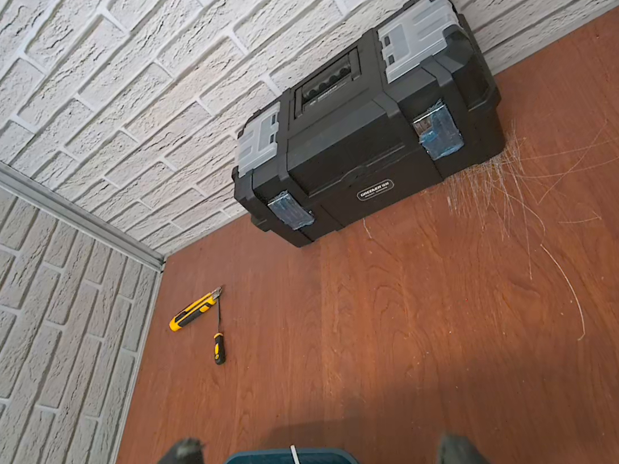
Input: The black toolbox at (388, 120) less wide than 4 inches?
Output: Nope
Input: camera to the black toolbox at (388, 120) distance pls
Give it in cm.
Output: 49.9 centimeters
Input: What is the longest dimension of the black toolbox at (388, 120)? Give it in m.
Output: 0.388 meters
